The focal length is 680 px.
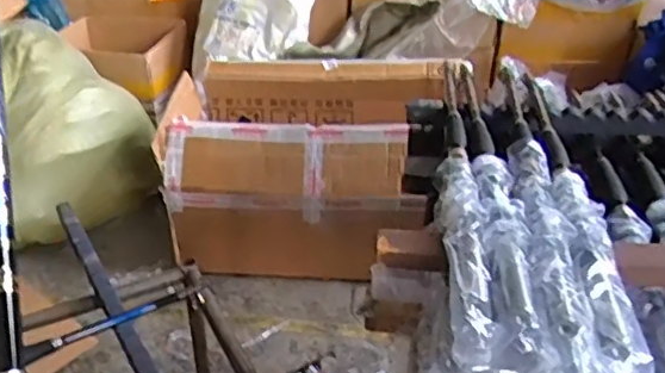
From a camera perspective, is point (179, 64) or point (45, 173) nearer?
point (45, 173)

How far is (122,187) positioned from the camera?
1891mm

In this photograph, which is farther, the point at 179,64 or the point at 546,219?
the point at 179,64

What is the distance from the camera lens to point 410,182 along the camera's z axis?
107.9 centimetres

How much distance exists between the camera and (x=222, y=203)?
1.597m

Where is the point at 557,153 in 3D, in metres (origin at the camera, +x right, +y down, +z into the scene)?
(0.264, -0.038, 0.831)

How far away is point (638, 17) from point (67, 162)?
166.5 centimetres

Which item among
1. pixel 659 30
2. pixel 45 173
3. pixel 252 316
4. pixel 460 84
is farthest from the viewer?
pixel 659 30

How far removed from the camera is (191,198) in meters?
1.596

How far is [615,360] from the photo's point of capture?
55.4cm

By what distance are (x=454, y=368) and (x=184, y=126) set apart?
1123mm

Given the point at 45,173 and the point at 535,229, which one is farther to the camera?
the point at 45,173

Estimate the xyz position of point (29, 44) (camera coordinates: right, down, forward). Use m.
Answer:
(-0.795, -0.372, 1.744)

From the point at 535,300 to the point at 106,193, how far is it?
1493 mm

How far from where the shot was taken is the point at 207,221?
1623 millimetres

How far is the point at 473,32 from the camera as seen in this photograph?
6.453ft

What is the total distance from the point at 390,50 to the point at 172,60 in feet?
2.263

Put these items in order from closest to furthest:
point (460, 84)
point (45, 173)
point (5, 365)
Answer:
point (5, 365) → point (460, 84) → point (45, 173)

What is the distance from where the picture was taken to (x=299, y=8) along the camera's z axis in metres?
2.024

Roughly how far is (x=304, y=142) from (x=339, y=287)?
358mm

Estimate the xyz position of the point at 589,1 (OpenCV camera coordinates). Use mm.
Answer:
(702, -505, 1966)

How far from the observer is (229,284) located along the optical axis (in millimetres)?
1659

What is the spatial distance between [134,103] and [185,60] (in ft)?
1.018
